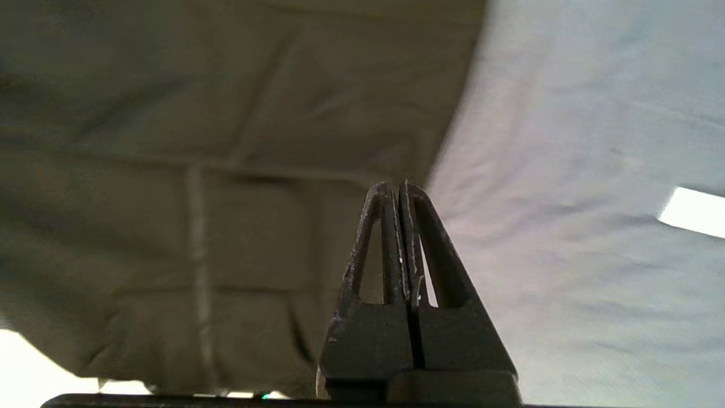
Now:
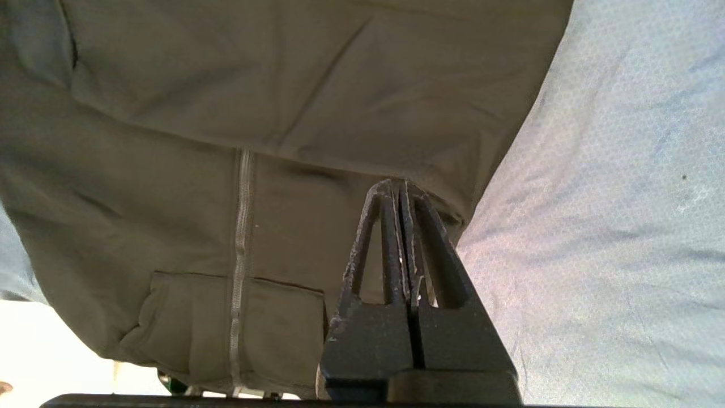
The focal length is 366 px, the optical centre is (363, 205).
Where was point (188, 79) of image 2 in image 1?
[123, 100]
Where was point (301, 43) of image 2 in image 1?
[233, 54]
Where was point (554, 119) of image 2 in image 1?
[490, 107]
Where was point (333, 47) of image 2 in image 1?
[266, 56]
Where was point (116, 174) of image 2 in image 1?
[63, 200]
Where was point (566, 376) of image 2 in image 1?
[528, 344]
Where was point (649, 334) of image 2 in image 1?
[598, 298]
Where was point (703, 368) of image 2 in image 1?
[646, 322]
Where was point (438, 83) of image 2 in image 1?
[372, 84]
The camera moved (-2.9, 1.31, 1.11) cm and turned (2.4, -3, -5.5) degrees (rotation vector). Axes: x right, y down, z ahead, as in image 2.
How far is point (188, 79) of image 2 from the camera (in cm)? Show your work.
Same point in image 1: (123, 100)
Lens distortion: small
Without the rotation = (123, 100) rotated by (-2.4, 3, 5.5) degrees = (162, 99)
Parallax in x = 162 - 188 = -26 px
Pixels from centre = 162 - 363 = -201 px
Depth = (focal length · move right - pixels from centre · move ahead) / parallax = (366 · (-2.9) - (-201) · 1.11) / (-26) = (-1061.4 - (-223.11)) / (-26) = -838.29 / (-26) = 32.2 cm
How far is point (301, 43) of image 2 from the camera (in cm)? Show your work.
Same point in image 1: (233, 54)
Lens distortion: small
Without the rotation = (233, 54) rotated by (-2.4, 3, 5.5) degrees = (270, 63)
Parallax in x = 270 - 301 = -31 px
Pixels from centre = 270 - 363 = -93 px
Depth = (focal length · move right - pixels from centre · move ahead) / parallax = (366 · (-2.9) - (-93) · 1.11) / (-31) = (-1061.4 - (-103.23)) / (-31) = -958.17 / (-31) = 30.9 cm
